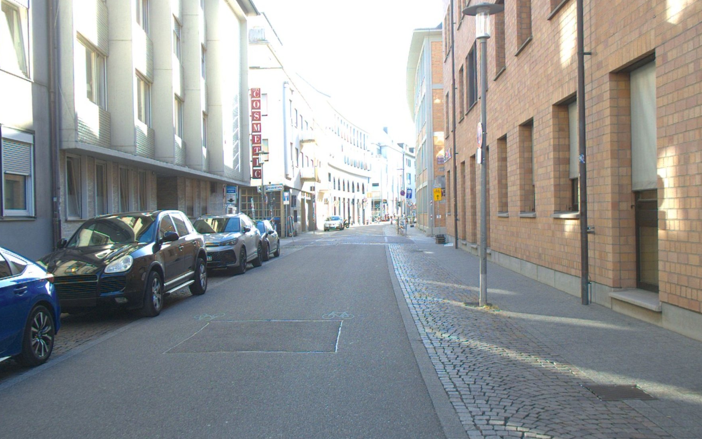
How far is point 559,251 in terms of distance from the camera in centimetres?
1283

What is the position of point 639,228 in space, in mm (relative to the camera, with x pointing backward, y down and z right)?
(-9892, 128, 4405)

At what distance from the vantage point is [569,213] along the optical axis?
1183cm

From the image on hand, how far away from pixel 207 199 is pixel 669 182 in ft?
74.5

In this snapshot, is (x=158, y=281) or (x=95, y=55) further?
(x=95, y=55)

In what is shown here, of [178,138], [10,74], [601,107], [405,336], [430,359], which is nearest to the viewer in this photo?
[430,359]

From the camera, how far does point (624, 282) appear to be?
9897 millimetres

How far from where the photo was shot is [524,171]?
52.0ft

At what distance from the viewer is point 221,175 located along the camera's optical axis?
2861cm

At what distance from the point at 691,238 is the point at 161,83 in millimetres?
17673

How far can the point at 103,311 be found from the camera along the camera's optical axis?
32.8ft

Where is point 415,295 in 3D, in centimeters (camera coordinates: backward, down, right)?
(-1228, 137, 121)

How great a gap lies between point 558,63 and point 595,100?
2.12 meters

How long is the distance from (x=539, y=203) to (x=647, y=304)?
5.55 meters

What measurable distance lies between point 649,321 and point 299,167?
47.2m

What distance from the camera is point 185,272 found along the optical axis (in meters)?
12.2

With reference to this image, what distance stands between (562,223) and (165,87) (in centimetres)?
1417

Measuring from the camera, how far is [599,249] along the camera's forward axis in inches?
407

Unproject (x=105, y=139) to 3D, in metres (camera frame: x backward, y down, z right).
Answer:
(-17.13, -2.03, -6.52)

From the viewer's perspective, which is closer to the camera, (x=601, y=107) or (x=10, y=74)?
(x=601, y=107)

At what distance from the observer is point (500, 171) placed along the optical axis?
18.8m

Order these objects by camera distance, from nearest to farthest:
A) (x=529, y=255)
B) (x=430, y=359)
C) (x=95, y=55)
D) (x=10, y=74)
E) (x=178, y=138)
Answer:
(x=430, y=359)
(x=10, y=74)
(x=529, y=255)
(x=95, y=55)
(x=178, y=138)

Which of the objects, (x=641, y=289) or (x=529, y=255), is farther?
(x=529, y=255)
